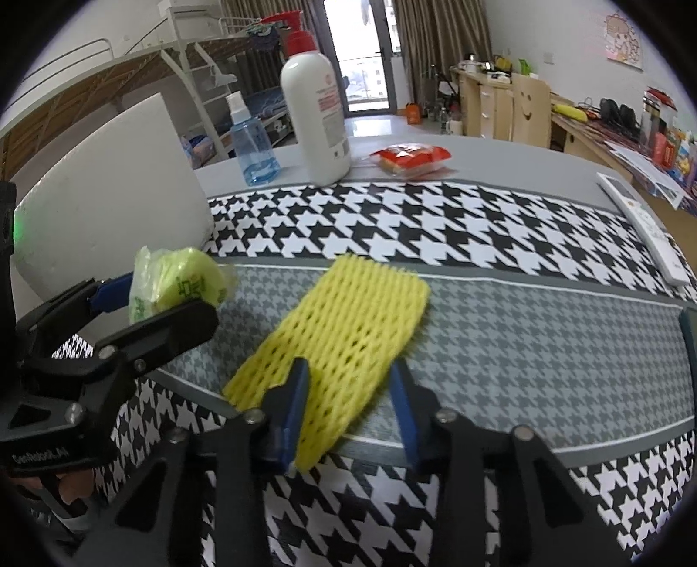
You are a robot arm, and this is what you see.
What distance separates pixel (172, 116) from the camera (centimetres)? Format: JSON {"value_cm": 191.2}
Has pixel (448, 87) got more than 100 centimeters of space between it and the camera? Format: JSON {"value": true}
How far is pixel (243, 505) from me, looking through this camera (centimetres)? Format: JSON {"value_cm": 4.3}
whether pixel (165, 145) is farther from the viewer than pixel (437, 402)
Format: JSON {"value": true}
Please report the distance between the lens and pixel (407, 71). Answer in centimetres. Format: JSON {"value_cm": 235.2}
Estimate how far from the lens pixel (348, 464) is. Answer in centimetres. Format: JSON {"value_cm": 10.5}
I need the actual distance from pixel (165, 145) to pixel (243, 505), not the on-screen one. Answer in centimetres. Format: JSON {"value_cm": 24.8}
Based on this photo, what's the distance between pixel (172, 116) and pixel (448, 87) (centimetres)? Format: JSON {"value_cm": 295.9}
